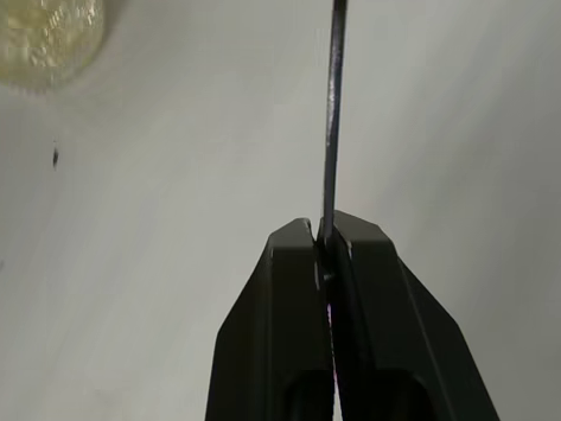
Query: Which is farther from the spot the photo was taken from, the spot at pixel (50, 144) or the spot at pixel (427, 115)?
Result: In this photo, of the spot at pixel (50, 144) and the spot at pixel (427, 115), the more distant one is the spot at pixel (50, 144).
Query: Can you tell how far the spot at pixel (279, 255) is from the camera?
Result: The distance from the camera to the spot at pixel (279, 255) is 75 mm.
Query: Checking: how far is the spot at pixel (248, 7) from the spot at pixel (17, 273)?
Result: Measured in 3D, the distance from the spot at pixel (248, 7) to the spot at pixel (17, 273) is 166 mm.
